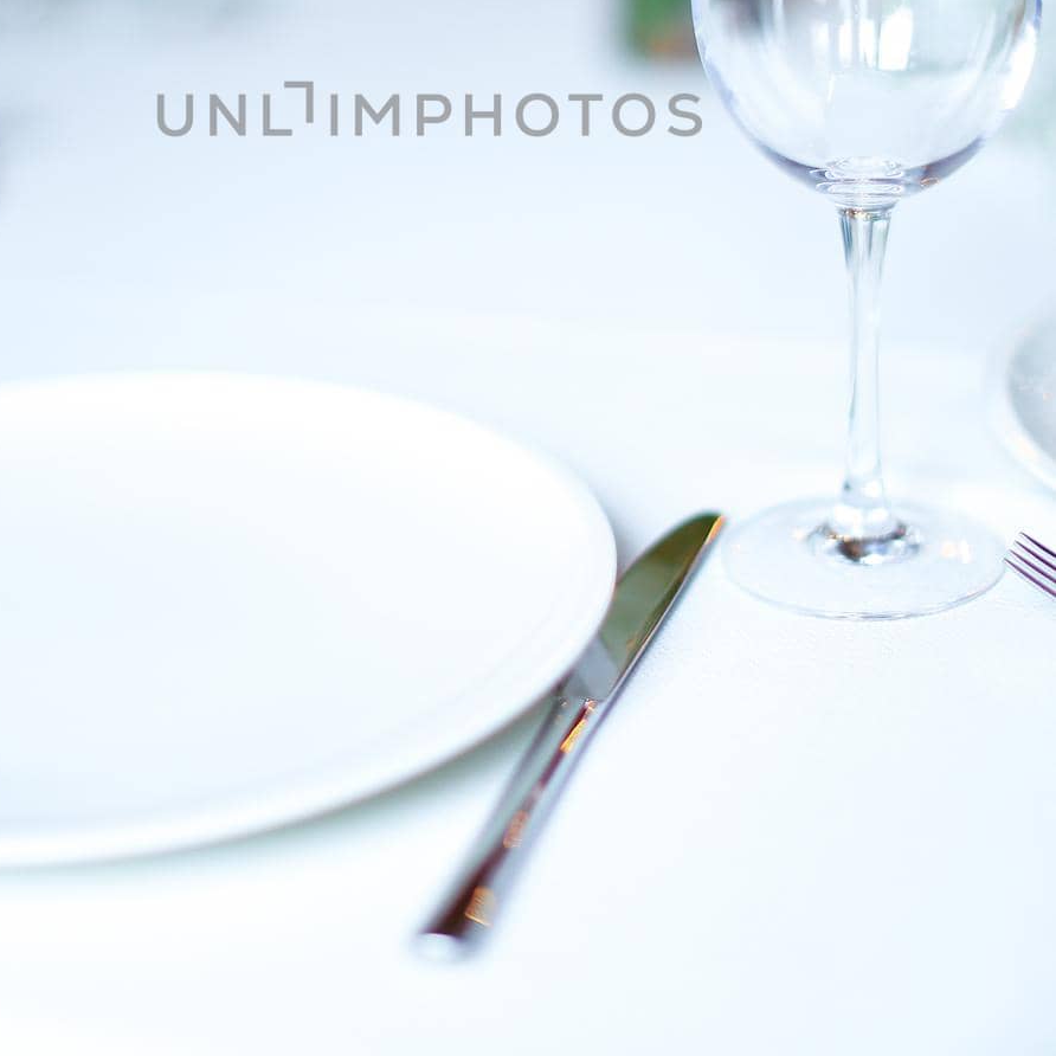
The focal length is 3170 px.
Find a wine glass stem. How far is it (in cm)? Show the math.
Location: (863, 431)
Edges: (863, 208), (863, 553)
Apparent span = 553 − 208 = 345 px
True span ≈ 9.5 cm
Depth = focal length × true span ÷ apparent span = 3170 × 9.5 ÷ 345 = 87.3 cm
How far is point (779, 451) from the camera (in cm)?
93.9
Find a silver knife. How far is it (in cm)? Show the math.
Location: (568, 731)
Edges: (439, 951), (708, 515)
Apparent span = √((708 − 439)² + (951 − 515)²) = 512 px
True span ≈ 13.0 cm
Depth = focal length × true span ÷ apparent span = 3170 × 13.0 ÷ 512 = 80.5 cm
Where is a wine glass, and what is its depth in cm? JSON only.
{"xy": [867, 55], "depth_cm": 84.7}
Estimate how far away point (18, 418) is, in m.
0.924
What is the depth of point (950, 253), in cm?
109.0
